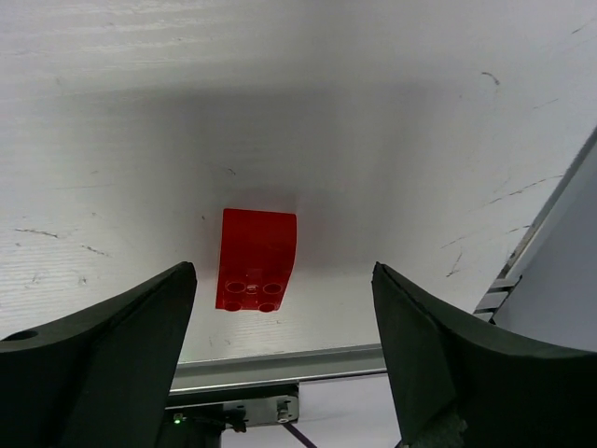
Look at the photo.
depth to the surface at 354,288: 21.4 cm
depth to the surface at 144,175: 13.9 cm
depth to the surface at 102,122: 12.1 cm
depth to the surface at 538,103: 13.5 cm
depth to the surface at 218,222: 16.2 cm
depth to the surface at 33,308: 19.5 cm
